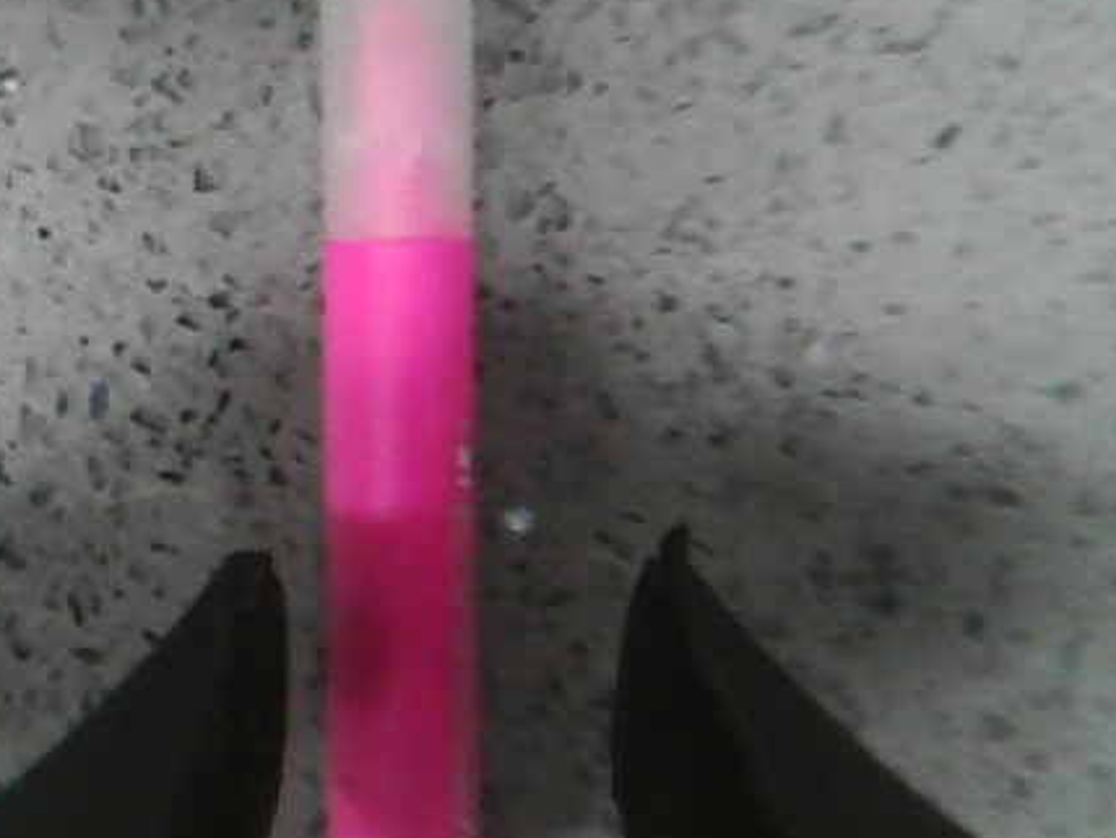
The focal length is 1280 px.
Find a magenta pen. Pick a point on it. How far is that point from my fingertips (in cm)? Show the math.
Where the fingertips would meet: pixel (460, 649), depth ≈ 11.6 cm
Magenta pen: pixel (399, 495), depth ≈ 11.7 cm
Ahead = object depth − fingertip depth = 11.7 − 11.6 = 0.1 cm
Right of the fingertips ≈ -0.6 cm
Down from the fingertips ≈ -1.4 cm
Distance = √(ahead² + right² + down²) = √(0.1² + (-0.6)² + (-1.4)²) = 1.5 cm
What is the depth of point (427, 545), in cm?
11.8
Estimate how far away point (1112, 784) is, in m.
0.153
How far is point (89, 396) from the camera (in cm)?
13.3
